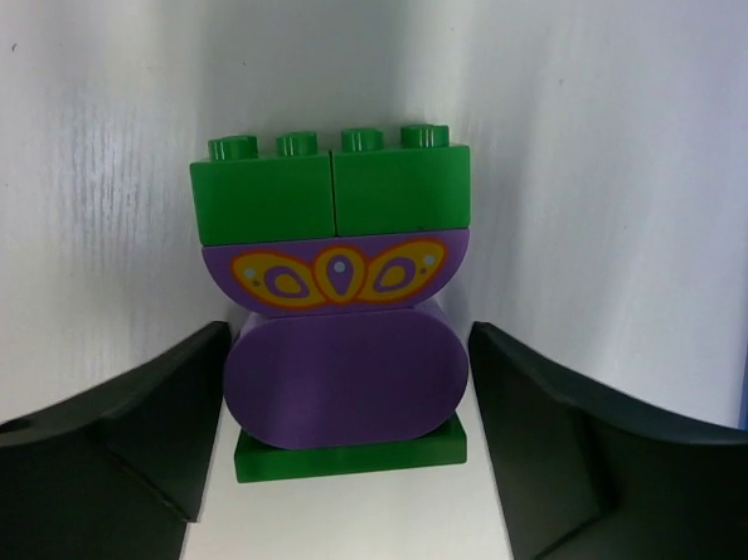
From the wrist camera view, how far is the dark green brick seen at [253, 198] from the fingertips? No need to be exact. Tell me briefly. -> 0.06 meters, roughly.
